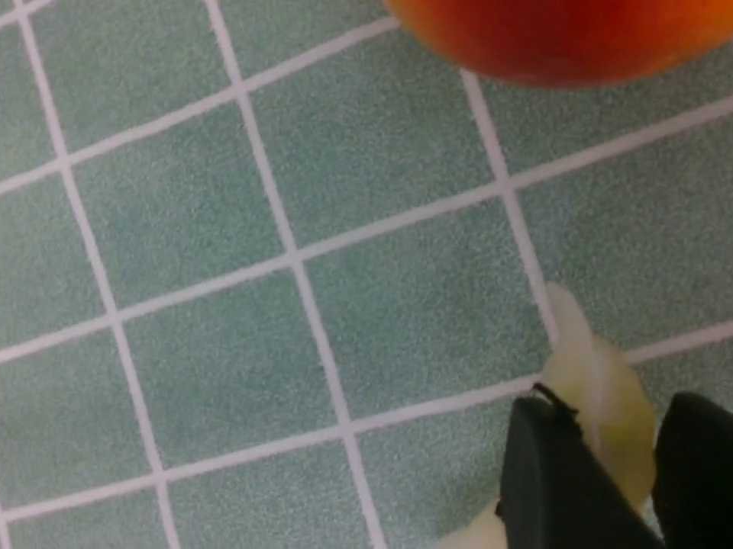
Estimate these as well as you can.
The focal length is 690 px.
Question: Depth reading at the point at 657,269?
[A] 20 centimetres
[B] 13 centimetres
Answer: [B] 13 centimetres

Question: What distance is the point at 662,109 from the camera at?
[A] 13 centimetres
[B] 28 centimetres
[C] 60 centimetres
Answer: [A] 13 centimetres

Question: Taking depth into account, what's the distance between the point at 657,269 and the point at 272,41?
[A] 9 centimetres
[B] 17 centimetres
[C] 5 centimetres
Answer: [A] 9 centimetres

Question: I'm wondering how far the point at 468,295 is from the point at 183,101.
[A] 4 centimetres
[B] 8 centimetres
Answer: [B] 8 centimetres

